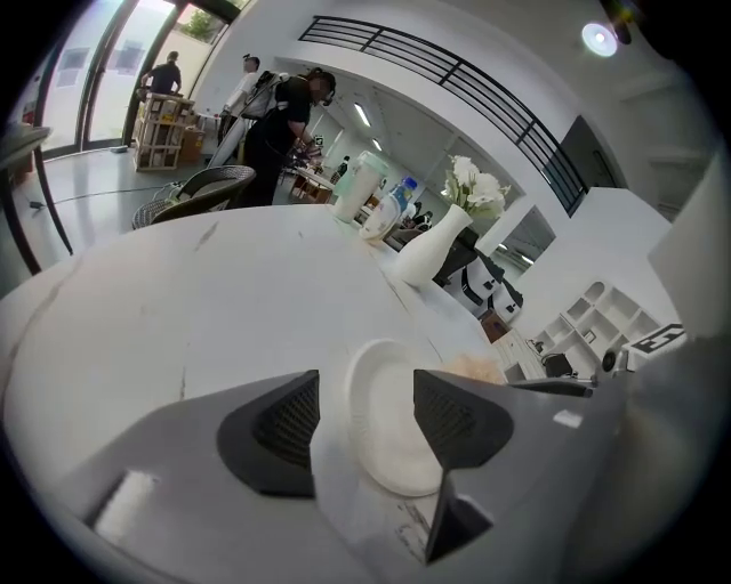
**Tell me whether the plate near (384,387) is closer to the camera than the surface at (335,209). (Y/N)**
Y.

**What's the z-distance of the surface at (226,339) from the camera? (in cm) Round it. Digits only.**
10

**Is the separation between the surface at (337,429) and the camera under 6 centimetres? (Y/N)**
N.

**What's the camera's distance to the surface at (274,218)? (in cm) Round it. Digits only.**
26

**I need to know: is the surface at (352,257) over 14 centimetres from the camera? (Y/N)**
Y.

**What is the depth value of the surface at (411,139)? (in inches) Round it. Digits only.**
135

